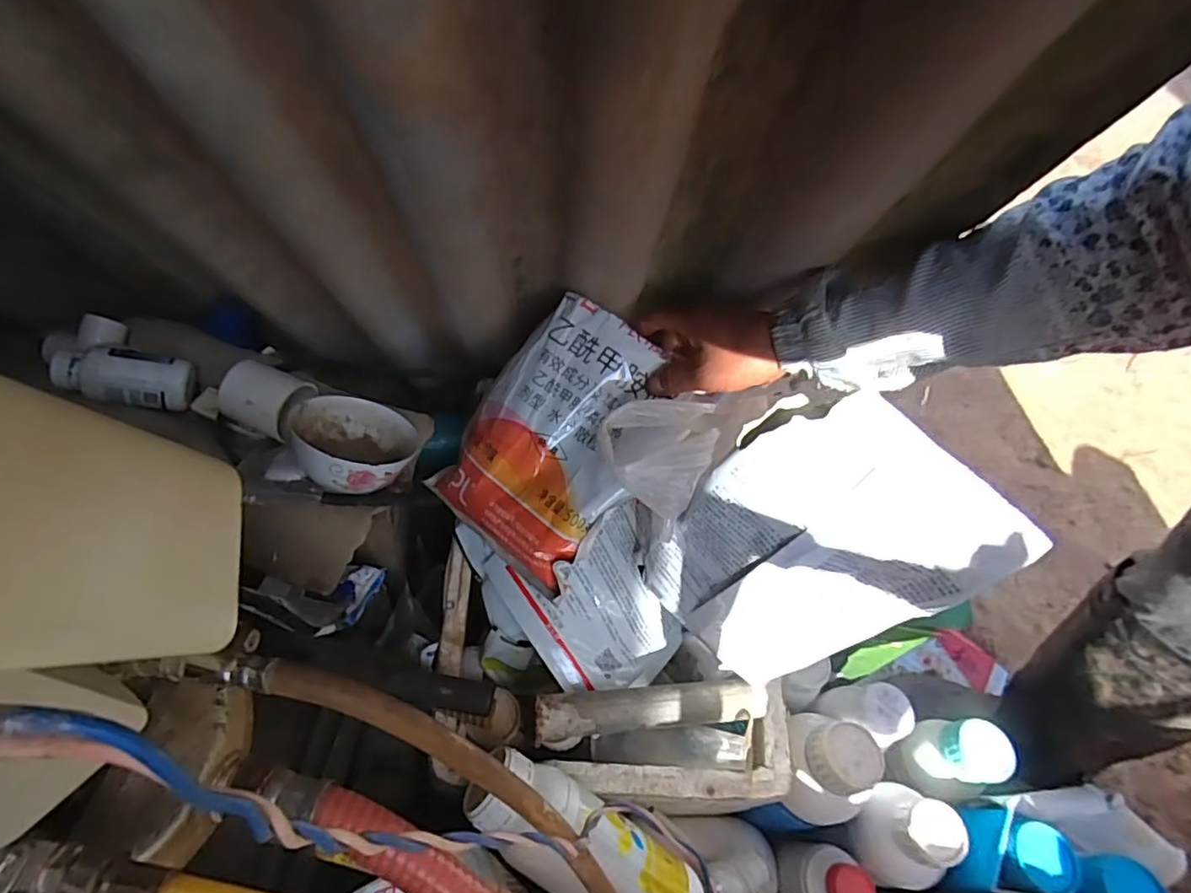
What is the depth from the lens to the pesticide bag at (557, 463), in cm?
52.8
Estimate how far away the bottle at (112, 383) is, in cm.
66.8
